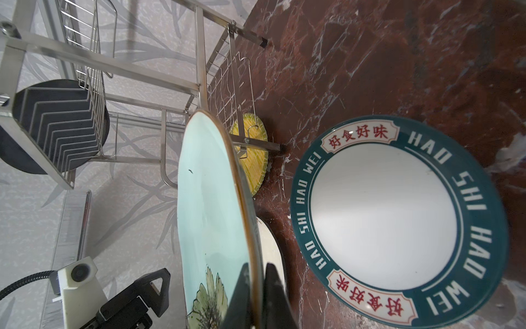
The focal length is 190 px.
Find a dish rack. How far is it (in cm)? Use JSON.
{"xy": [94, 65], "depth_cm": 20.3}
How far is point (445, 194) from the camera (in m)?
0.160
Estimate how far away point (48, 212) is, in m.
0.615
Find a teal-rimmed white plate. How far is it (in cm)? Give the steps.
Position in the image: (399, 217)
Opposite edges: (350, 307), (447, 137)
Apparent size = sqrt((447 - 350)^2 + (307 - 137)^2) = 196 px
Physical size: about 18.5 cm
Depth = focal length * physical size / apparent size = 190 * 18.5 / 196 = 17.9 cm
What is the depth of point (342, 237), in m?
0.235
